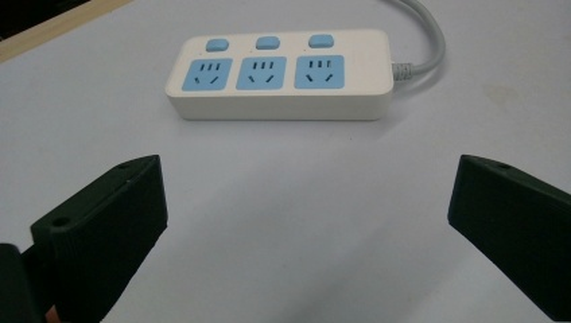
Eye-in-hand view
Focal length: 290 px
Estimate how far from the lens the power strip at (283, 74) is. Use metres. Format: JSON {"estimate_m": 0.211}
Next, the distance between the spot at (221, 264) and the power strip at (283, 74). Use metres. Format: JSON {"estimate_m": 0.135}
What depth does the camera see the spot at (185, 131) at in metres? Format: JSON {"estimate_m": 0.233}
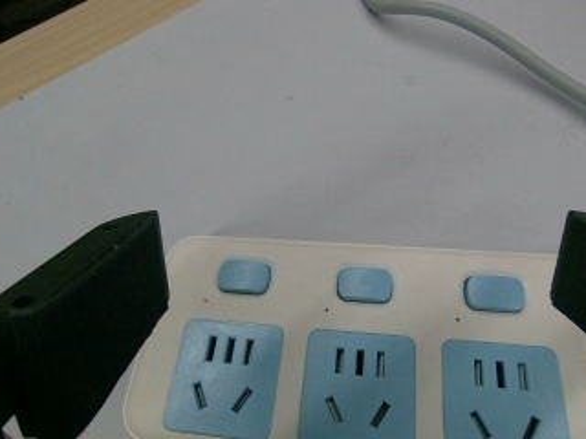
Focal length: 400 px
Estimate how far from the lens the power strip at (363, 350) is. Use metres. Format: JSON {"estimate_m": 0.124}
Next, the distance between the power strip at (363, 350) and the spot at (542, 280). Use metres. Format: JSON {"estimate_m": 0.064}
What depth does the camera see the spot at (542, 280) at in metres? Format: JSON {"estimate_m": 0.124}
